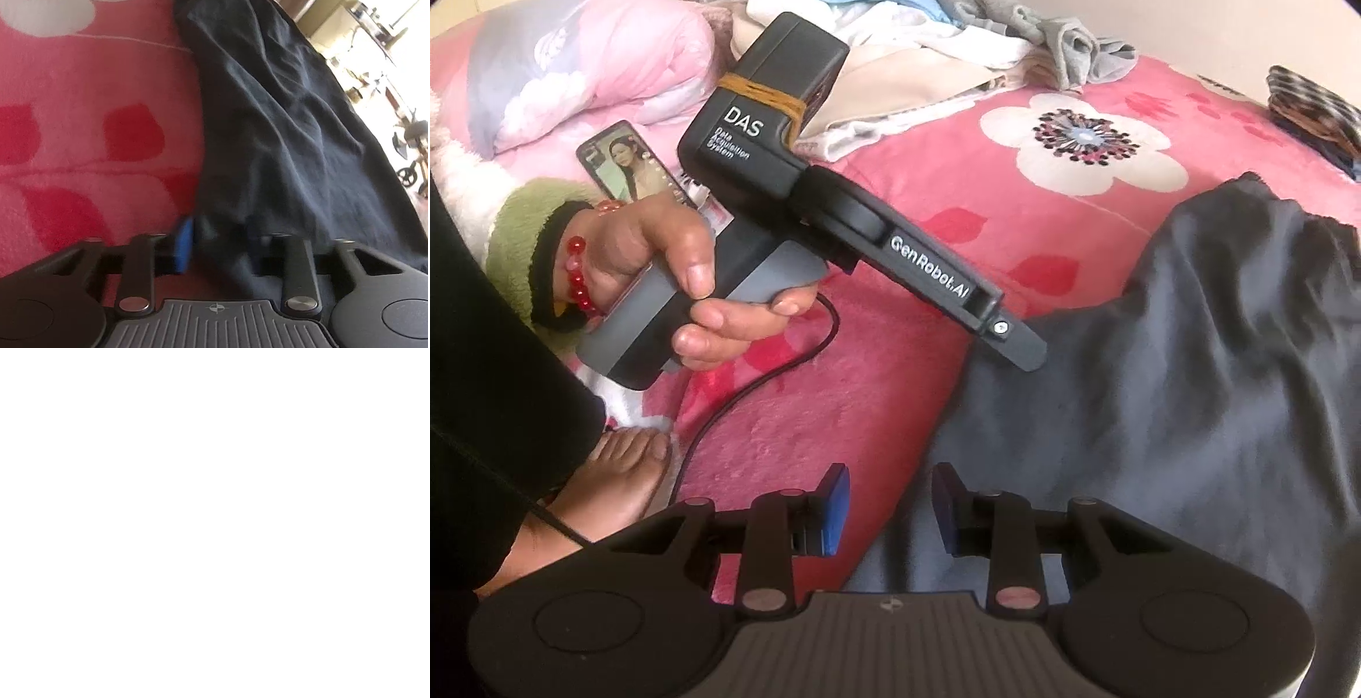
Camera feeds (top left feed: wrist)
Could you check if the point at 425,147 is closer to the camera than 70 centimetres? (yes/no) no
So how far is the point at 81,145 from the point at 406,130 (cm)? 201.7
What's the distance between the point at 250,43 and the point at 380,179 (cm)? 22.1
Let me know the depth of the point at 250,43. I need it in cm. 24.4
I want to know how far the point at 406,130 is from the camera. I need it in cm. 160.6
